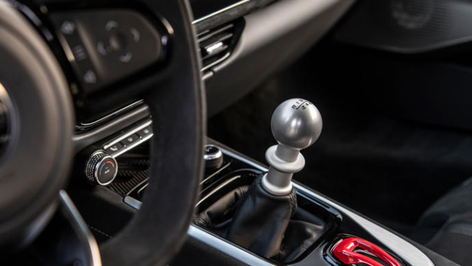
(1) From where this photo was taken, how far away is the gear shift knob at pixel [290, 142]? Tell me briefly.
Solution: About 76.2 centimetres from the camera.
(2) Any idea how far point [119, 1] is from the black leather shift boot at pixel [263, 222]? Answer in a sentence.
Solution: They're about 29.3 centimetres apart.
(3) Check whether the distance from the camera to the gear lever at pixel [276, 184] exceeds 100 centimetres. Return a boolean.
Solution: false
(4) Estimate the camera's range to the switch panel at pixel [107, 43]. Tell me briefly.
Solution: Around 58.9 centimetres.
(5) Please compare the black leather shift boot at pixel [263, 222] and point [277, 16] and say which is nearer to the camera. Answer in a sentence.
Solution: It's the black leather shift boot at pixel [263, 222].
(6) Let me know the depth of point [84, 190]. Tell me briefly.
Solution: 81.4 centimetres, roughly.
